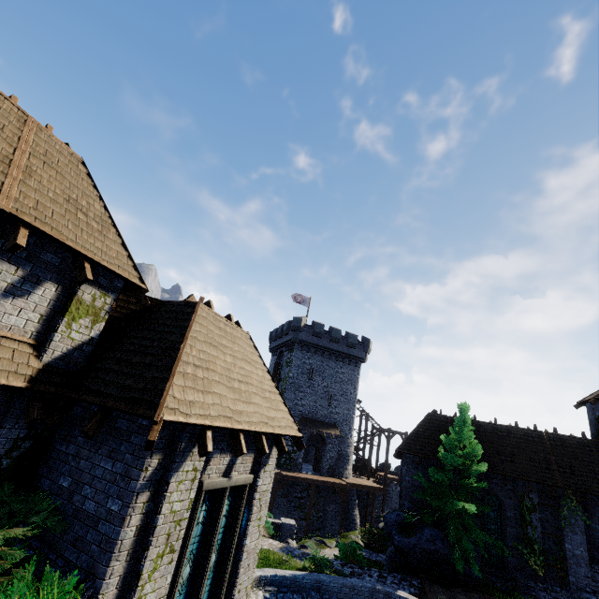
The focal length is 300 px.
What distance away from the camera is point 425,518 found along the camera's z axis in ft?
56.3

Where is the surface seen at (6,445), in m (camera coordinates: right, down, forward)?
(-5.92, 2.95, 6.04)

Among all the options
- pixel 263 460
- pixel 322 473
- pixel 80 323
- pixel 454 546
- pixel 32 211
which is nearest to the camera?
pixel 32 211

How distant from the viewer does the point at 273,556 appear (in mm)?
14234

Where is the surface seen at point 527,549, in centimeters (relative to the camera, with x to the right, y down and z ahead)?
(1336, 1468, 1756)

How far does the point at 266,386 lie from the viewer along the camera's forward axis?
10.6 m

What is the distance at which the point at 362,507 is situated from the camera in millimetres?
36750

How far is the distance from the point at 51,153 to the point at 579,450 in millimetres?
30427

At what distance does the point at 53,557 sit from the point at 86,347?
409 centimetres

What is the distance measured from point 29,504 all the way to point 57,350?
2991 millimetres

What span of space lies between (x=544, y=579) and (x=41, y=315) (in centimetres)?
2696

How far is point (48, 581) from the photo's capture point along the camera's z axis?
4492 mm

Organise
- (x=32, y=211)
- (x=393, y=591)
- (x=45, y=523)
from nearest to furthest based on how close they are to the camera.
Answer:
(x=45, y=523), (x=32, y=211), (x=393, y=591)

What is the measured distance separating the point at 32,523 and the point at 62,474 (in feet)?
4.67

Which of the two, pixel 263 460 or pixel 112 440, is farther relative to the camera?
pixel 263 460

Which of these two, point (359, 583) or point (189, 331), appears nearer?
point (189, 331)

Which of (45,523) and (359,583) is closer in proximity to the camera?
(45,523)

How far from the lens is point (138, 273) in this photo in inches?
334

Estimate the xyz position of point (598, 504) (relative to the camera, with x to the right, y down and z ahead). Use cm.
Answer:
(1746, 1194, 1748)

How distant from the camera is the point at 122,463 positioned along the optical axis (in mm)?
5941

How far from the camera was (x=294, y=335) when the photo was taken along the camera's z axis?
1474 inches

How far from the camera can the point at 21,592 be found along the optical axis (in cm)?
416

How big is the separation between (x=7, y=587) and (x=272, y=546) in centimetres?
1544
